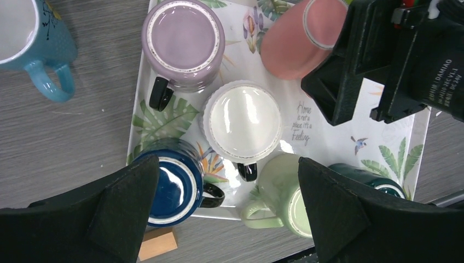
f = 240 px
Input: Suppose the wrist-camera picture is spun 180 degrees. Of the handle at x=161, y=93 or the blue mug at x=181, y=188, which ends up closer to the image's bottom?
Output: The handle
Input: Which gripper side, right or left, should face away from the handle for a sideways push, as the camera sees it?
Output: Right
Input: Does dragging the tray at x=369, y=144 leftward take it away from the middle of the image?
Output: No
